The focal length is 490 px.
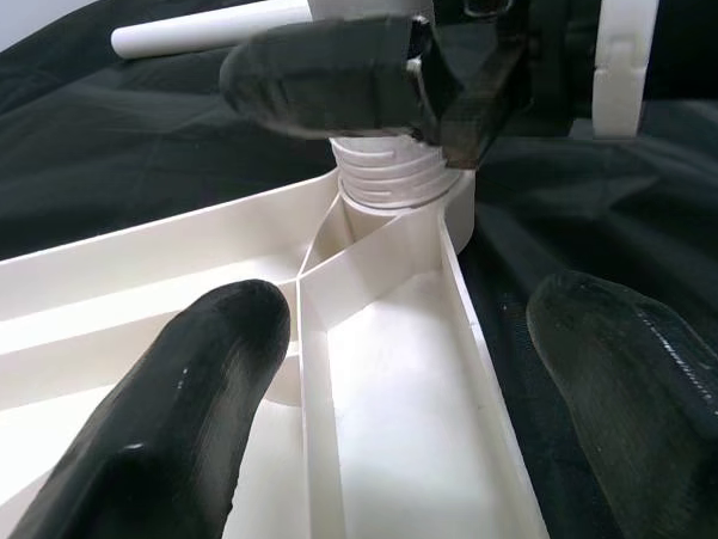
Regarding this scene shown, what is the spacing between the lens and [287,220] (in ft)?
0.64

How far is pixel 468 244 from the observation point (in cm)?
19.1

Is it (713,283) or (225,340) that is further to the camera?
(713,283)

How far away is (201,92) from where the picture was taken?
0.31 m

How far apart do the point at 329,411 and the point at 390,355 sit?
2.8cm

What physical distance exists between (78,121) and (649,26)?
1.091 feet

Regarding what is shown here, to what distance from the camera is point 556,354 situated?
89 millimetres

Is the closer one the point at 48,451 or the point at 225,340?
the point at 225,340

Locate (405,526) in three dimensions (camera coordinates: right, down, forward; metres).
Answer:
(0.012, 0.067, 0.124)

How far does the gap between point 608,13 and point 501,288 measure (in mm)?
100

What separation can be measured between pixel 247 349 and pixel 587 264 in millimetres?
137

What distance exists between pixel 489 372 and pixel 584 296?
0.164 feet

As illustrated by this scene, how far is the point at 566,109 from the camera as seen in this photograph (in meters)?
0.11

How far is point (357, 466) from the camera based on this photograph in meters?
0.14

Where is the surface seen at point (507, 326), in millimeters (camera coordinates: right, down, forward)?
(51, 20, 165)

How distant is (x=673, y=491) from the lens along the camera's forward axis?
0.194 ft

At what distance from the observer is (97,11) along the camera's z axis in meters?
0.47

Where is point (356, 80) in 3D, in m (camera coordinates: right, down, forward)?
(0.000, -0.039, 0.101)

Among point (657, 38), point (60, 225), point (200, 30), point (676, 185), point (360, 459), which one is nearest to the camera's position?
point (657, 38)

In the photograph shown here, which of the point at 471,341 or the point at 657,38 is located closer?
the point at 657,38

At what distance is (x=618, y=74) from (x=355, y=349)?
0.358ft

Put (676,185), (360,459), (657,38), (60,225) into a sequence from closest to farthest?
(657,38)
(360,459)
(676,185)
(60,225)

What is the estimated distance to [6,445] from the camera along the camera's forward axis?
0.549 ft
